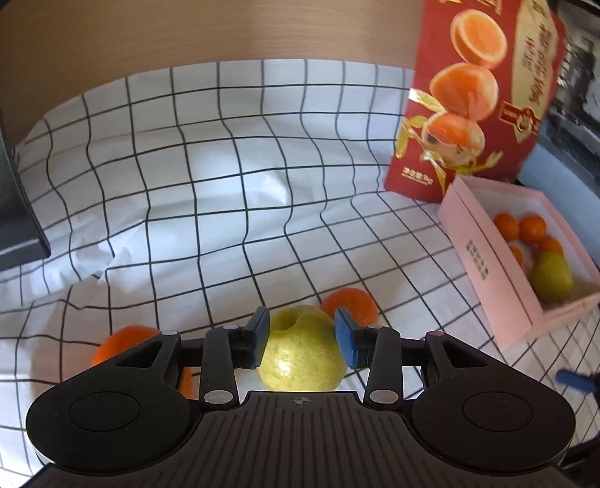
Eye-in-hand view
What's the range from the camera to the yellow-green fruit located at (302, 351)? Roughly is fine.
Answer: ~14 cm
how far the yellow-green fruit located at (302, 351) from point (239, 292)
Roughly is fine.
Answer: ~12 cm
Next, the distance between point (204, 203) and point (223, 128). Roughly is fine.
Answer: ~8 cm
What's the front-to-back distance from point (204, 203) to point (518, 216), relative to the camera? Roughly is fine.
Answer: ~9 cm
